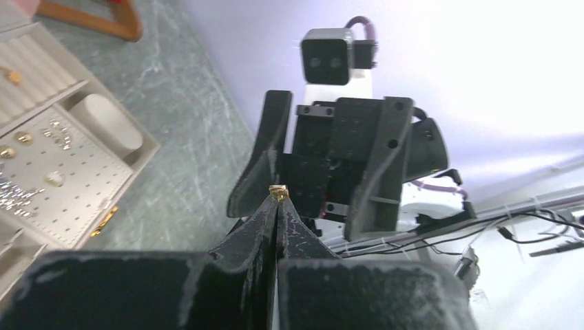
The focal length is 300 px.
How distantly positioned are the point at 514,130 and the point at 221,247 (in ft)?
2.68

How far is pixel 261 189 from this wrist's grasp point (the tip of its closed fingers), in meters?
0.06

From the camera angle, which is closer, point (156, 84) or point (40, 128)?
point (40, 128)

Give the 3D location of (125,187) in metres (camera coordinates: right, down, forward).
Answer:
(-0.173, 0.021, 0.308)

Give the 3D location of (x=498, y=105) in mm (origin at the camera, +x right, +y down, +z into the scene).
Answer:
(471, -139, 667)

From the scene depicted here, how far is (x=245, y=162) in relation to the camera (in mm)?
686

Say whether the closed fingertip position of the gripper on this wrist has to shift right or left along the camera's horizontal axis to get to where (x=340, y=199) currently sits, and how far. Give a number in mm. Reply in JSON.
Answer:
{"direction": "right", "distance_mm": 47}

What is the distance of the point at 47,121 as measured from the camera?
271 mm

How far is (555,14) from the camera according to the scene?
1.898ft

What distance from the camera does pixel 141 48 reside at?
1.701 ft

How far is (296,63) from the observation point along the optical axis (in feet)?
2.35

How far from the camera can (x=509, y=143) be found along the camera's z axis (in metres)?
0.70

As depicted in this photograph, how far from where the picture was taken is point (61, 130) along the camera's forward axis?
27.8 cm

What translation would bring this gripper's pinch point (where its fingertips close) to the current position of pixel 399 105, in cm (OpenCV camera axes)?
(8.5, -6.2, 6.8)

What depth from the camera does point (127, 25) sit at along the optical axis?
0.47 meters

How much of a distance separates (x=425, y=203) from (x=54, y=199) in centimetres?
44.3

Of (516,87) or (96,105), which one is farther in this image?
(516,87)

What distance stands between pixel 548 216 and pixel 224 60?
0.84 meters

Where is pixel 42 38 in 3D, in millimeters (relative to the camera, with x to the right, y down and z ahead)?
(-247, -127, 292)

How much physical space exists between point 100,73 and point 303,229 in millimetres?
458

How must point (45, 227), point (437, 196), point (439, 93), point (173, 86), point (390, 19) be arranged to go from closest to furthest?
point (45, 227)
point (437, 196)
point (173, 86)
point (390, 19)
point (439, 93)

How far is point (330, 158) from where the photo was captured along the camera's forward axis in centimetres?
24.1

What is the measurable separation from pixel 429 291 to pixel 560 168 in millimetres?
924

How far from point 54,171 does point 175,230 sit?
0.697ft

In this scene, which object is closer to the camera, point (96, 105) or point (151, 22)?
point (96, 105)

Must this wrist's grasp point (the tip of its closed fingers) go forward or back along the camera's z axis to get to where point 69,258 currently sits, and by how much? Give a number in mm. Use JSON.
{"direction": "back", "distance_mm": 115}

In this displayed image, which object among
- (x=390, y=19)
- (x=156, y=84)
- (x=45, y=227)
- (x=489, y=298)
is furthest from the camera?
(x=489, y=298)
